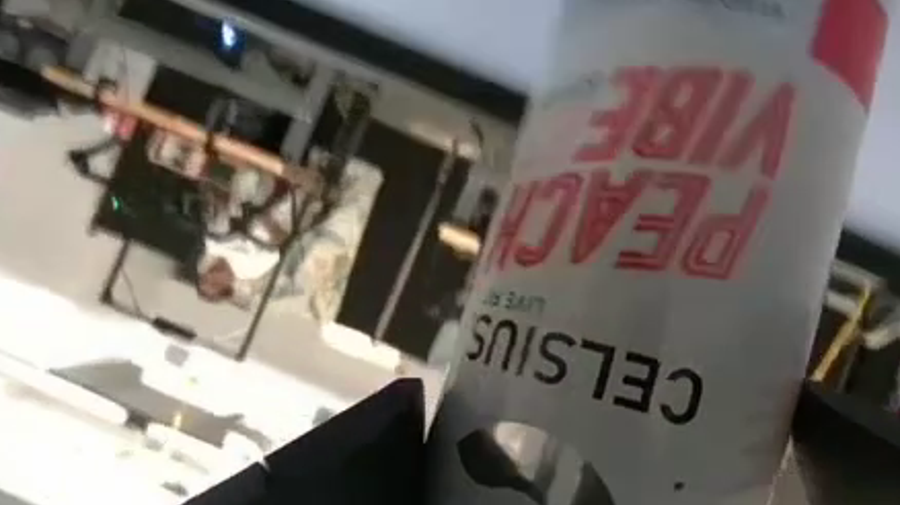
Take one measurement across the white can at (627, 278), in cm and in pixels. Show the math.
Actual size ≈ 5.2 cm
Opposite edges: (487, 242), (812, 326)
Size in pixels = √((812 - 487)² + (326 - 242)²) = 336 px
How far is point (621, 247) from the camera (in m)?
0.094
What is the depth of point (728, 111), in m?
0.095
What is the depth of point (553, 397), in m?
0.093
